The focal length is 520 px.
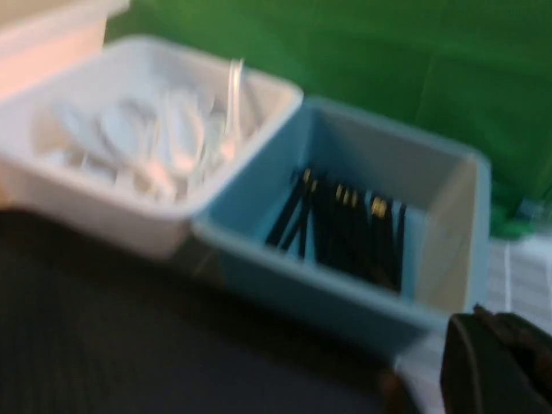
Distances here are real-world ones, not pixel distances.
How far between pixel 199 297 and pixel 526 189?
38.7 cm

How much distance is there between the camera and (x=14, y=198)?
48.6 cm

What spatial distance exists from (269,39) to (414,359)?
0.40m

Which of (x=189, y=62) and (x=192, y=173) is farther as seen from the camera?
(x=189, y=62)

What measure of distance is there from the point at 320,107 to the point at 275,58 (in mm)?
88

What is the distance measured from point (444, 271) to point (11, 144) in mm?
402

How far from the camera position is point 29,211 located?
0.48 meters

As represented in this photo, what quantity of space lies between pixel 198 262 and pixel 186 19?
0.33 m

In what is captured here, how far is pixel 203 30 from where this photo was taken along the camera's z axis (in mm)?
651

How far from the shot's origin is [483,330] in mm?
99

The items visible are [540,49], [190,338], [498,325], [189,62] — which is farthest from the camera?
[189,62]

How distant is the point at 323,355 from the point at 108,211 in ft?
0.71

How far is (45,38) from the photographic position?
0.51 m

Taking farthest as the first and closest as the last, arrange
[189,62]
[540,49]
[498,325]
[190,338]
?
[189,62]
[540,49]
[190,338]
[498,325]

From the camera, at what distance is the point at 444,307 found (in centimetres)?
40.9

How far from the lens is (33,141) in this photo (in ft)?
1.62

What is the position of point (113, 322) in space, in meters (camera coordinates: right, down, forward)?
(-0.127, 0.091, 0.414)

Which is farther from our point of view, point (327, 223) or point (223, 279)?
point (327, 223)

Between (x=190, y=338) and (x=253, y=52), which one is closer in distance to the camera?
(x=190, y=338)

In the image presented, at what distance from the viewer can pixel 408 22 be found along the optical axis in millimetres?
545

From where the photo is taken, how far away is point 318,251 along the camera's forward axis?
1.734 feet

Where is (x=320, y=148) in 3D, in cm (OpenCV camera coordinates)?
(5.4, -7.1, 63.1)

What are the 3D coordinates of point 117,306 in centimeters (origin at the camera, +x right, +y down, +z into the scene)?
(-12.8, 8.1, 42.8)
